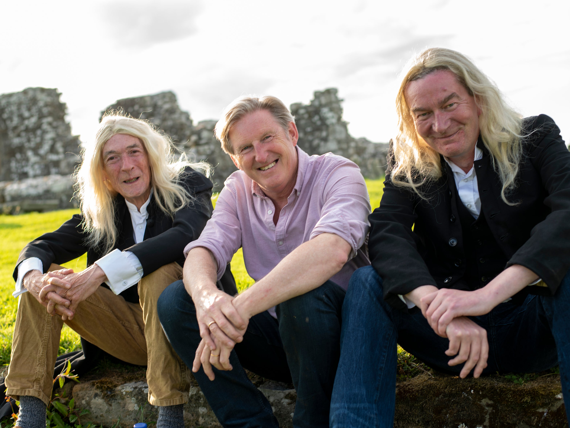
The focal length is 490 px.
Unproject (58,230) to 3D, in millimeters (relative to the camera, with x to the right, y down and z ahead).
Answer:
(-1391, 102, 2997)

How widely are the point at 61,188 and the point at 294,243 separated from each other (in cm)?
1146

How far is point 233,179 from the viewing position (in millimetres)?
2730

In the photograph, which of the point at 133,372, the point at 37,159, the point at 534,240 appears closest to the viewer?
the point at 534,240

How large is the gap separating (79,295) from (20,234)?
7.57 m

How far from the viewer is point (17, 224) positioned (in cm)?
1010

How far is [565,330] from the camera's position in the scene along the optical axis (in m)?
1.75

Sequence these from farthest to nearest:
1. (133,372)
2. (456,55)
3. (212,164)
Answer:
(212,164) → (133,372) → (456,55)

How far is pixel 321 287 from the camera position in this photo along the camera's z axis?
203 cm

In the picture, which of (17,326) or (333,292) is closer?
(333,292)

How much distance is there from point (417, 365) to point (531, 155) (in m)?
1.13

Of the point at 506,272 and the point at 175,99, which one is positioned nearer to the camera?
the point at 506,272

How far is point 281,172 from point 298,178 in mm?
95

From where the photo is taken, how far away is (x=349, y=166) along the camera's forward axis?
2.51 metres

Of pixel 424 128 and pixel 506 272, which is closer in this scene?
pixel 506 272

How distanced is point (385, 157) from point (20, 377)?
13.4 m

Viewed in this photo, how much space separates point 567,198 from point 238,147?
4.74 ft

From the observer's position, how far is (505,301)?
6.90 feet

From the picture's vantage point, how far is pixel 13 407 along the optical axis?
2.59 metres

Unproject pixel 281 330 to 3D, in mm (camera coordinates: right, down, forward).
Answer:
(-13, 471, 2004)

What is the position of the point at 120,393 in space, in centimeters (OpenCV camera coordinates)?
(-91, 100, 271)

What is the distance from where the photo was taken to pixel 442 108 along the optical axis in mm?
2168

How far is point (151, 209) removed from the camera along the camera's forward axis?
2.93 metres
